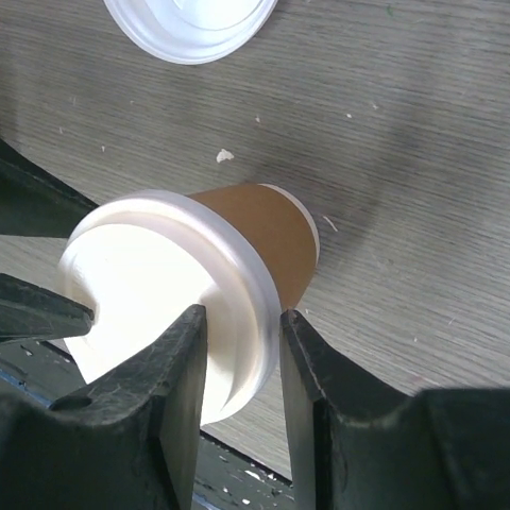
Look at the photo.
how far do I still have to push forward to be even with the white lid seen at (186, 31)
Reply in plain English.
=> For the fingertips to be even with the white lid seen at (186, 31), the arm must advance 13.8 centimetres.
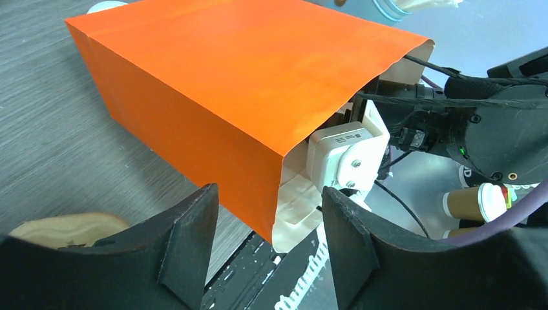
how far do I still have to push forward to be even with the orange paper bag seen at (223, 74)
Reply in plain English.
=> For the fingertips to be even with the orange paper bag seen at (223, 74), the arm must advance 7.9 centimetres.
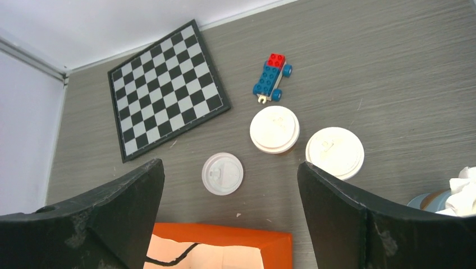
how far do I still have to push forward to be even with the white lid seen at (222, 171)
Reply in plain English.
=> For the fingertips to be even with the white lid seen at (222, 171), the arm must advance 20.8 centimetres.
